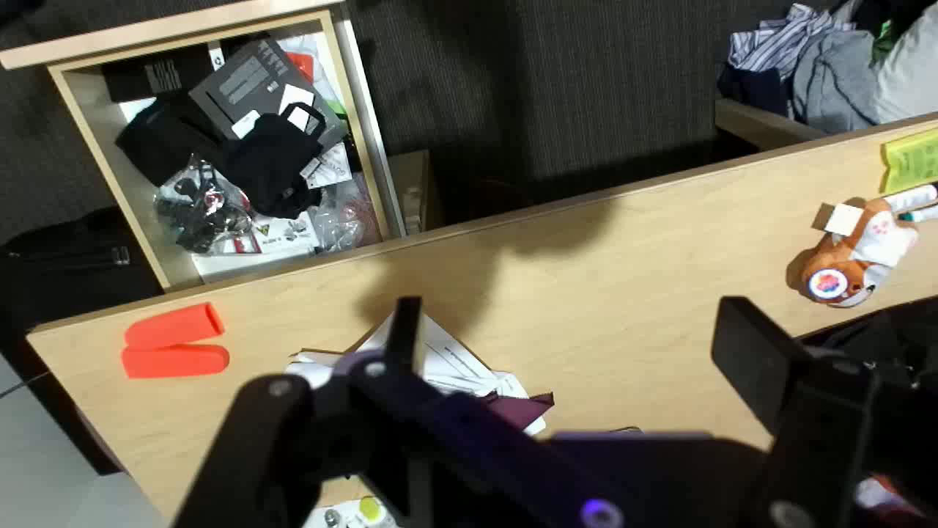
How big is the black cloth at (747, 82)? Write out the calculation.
Real span ≈ 14.3 cm
Endpoints: (722, 74), (785, 94)
Span in pixels = √((785 − 722)² + (94 − 74)²) = 66 px
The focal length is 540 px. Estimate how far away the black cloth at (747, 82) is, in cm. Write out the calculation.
Distance = focal length × real span / span in pixels = 540 × 14.3 / 66 = 117.0 cm
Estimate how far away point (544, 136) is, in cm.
131.3
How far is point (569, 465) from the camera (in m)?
0.079
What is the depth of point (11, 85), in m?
1.215
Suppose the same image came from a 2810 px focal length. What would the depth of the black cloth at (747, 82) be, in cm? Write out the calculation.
Distance = focal length × real span / span in pixels = 2810 × 14.3 / 66 = 608.8 cm
